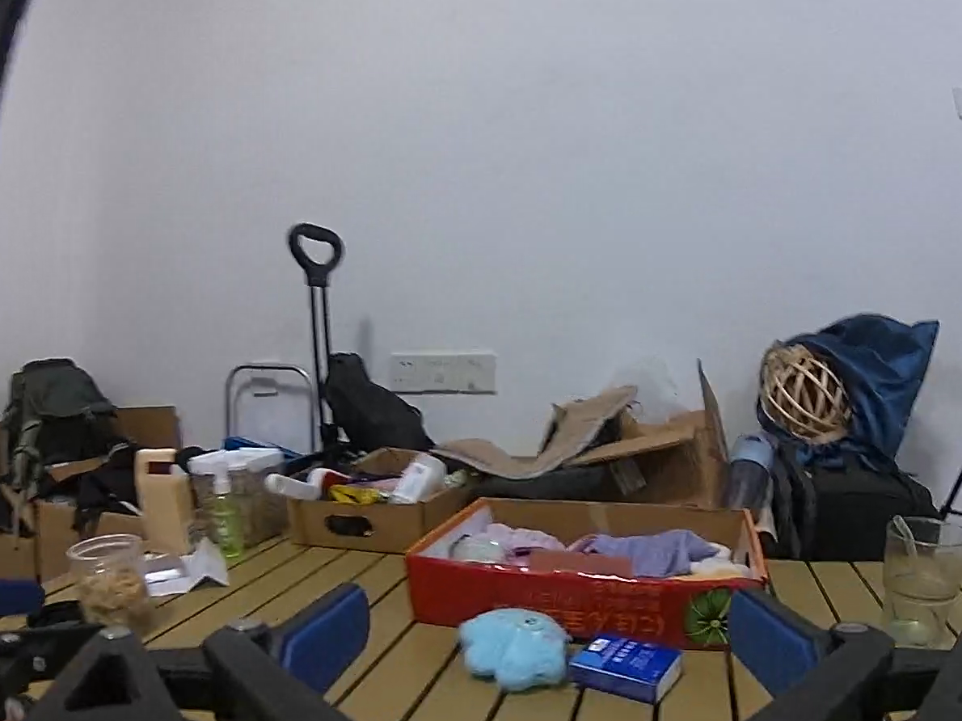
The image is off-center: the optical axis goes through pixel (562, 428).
Operator: How is the light blue plush toy positioned relative to the camera? Give its x, y, z in cm, where the axes are x right, y up, z backward.
Robot: (-3.0, -15.4, -45.3)
Operator: Can you work out the 3D position of the small blue packet relative to the camera? Please use x right, y up, z backward and give the numbers in cm.
Robot: (5.4, -16.2, -42.7)
